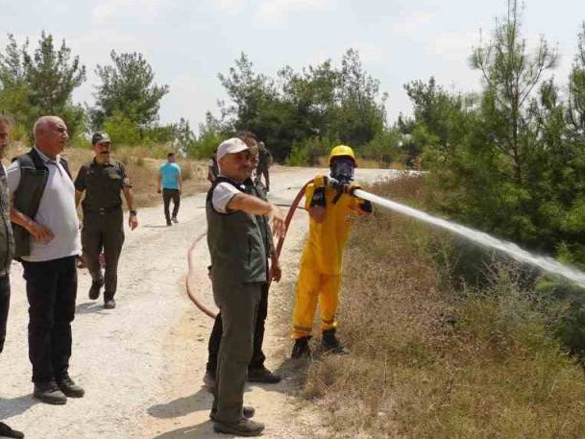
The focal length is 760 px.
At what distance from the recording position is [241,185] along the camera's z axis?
5.15m

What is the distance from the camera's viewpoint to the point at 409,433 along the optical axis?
5.15m

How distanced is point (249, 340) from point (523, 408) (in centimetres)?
218

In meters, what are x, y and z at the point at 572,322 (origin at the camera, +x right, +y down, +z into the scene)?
(3.37, 1.24, 9.06)

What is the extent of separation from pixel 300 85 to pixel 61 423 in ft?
143

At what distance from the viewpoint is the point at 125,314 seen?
8.57 m

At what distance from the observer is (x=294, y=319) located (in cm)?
683

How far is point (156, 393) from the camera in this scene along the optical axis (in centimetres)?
599

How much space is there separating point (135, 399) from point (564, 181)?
6924 mm

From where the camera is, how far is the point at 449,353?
6.89 metres

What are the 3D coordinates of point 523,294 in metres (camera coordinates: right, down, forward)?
(2.45, 0.80, 8.00)

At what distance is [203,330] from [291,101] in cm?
4013

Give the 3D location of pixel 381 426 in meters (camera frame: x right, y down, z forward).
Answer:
(0.63, 1.45, 5.30)

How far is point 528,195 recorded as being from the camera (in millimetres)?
10199

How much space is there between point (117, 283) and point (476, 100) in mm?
5691

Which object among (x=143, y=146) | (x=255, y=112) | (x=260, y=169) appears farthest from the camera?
(x=255, y=112)

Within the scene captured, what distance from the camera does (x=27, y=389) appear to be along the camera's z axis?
5.88 m

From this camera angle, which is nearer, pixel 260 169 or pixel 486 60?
pixel 486 60

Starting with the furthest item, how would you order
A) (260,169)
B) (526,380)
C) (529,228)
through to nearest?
(260,169) → (529,228) → (526,380)

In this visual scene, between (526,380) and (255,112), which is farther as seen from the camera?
(255,112)

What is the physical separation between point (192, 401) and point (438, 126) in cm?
886

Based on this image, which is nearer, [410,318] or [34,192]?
[34,192]

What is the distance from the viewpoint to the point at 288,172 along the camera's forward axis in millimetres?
35312
